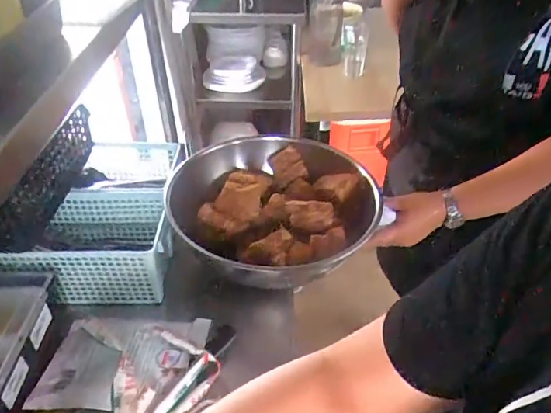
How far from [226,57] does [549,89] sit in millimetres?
1368

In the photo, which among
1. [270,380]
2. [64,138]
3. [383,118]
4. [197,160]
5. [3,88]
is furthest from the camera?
[383,118]

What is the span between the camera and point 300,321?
158.0 centimetres

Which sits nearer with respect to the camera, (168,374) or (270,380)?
(270,380)

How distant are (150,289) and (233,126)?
4.541ft

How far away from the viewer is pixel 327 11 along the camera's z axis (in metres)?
1.528

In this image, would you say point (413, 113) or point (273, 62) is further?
point (273, 62)

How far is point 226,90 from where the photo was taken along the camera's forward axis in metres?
1.803

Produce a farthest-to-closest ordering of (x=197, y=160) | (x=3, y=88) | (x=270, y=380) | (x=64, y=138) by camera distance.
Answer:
(x=197, y=160)
(x=64, y=138)
(x=3, y=88)
(x=270, y=380)

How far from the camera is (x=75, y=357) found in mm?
582

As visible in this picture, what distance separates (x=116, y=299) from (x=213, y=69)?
4.624 ft

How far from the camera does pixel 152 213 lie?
0.718 m

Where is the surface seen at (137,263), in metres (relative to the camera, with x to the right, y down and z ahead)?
(-0.181, 0.075, 0.621)

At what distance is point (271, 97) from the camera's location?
5.985ft

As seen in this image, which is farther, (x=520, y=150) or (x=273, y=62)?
(x=273, y=62)

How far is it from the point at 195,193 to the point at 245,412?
549 millimetres

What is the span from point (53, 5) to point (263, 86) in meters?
1.296

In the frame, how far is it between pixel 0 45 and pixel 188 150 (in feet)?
4.567

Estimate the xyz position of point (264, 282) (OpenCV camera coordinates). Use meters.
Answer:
(-0.015, 0.100, 0.619)

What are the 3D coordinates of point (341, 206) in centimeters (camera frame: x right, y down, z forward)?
(10.1, 0.1, 71.9)

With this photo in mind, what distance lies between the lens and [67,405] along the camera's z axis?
0.531 meters

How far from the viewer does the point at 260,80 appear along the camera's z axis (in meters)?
1.786

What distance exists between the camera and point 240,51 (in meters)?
1.764
